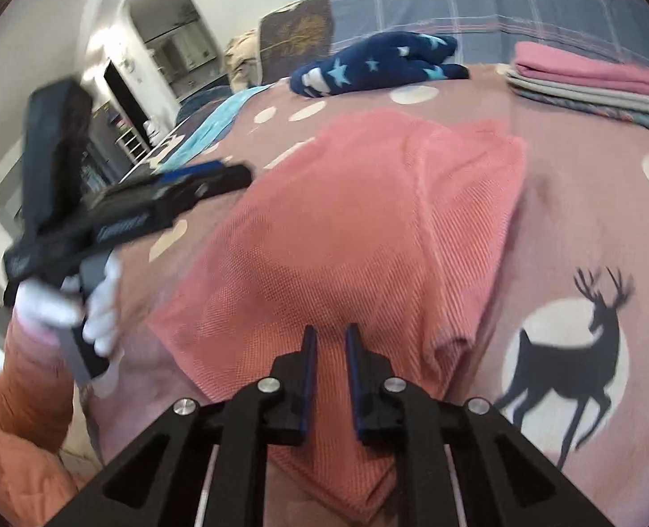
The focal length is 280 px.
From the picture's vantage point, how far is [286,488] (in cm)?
9.0

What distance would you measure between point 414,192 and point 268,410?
0.427ft

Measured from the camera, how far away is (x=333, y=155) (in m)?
0.21

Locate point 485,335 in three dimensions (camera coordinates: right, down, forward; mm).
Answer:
(72, 33, 105)

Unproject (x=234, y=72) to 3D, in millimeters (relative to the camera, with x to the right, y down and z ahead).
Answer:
(-517, -1075, 1211)

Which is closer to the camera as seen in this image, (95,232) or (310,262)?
(95,232)

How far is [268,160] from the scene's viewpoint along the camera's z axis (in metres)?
0.34

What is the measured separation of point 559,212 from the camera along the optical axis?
0.384 feet

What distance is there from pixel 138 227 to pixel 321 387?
0.359ft

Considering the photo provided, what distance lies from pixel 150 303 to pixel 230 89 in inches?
54.65

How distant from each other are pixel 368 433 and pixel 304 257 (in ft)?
0.33

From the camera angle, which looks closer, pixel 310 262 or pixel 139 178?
pixel 310 262

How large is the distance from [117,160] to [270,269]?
484.1 centimetres

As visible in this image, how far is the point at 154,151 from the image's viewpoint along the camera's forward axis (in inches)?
34.62

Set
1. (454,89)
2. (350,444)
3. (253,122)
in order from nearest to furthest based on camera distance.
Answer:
1. (350,444)
2. (454,89)
3. (253,122)

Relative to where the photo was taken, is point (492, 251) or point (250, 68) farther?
point (250, 68)

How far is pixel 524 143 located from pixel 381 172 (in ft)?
0.35

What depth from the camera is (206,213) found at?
12.07 inches

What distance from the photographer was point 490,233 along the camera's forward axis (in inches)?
4.13

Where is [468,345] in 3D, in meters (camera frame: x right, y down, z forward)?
(0.054, 0.031, 0.090)

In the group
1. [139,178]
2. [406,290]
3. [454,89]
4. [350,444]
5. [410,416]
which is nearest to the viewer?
[410,416]

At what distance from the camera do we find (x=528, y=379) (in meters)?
0.08

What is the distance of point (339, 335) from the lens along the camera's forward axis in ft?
0.40
